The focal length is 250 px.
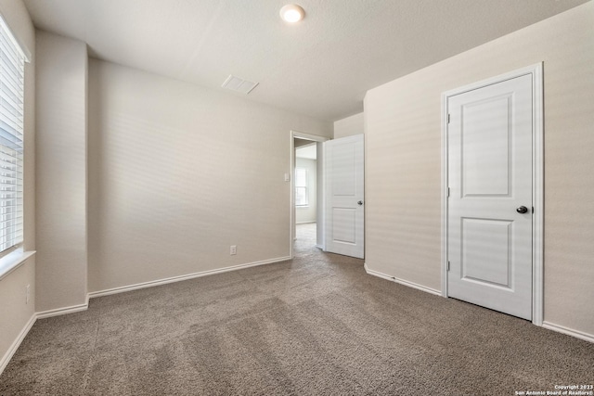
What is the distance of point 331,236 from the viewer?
4461 millimetres

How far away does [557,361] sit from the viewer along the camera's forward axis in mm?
1580

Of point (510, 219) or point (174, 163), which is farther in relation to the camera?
point (174, 163)

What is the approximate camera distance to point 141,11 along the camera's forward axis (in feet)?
6.18

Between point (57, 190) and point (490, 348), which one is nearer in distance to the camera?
point (490, 348)

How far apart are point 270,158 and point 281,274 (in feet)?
5.74

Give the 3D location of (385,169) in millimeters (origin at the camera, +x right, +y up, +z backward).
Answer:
(1118, 363, -3125)

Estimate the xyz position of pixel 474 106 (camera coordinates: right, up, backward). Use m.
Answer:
(1.68, 0.87, -2.35)

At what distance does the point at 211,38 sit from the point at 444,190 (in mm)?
2675

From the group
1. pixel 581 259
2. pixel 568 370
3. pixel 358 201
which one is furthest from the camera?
pixel 358 201

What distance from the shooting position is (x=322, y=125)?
4.52 m

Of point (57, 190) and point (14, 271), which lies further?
point (57, 190)

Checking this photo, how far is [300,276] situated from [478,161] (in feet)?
7.67

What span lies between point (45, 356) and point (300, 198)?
770 cm

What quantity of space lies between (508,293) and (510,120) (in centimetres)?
151

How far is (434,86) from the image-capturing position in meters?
2.63

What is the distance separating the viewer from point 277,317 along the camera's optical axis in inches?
84.9

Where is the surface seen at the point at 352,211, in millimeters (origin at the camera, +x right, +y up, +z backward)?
(921, -232, -4133)

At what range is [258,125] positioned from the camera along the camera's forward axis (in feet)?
12.2

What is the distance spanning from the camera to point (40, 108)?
6.90 ft

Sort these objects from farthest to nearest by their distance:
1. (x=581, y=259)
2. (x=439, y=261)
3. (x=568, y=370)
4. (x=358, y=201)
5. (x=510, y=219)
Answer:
1. (x=358, y=201)
2. (x=439, y=261)
3. (x=510, y=219)
4. (x=581, y=259)
5. (x=568, y=370)

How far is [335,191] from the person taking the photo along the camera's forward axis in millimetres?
4355

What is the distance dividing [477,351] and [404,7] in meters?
2.49
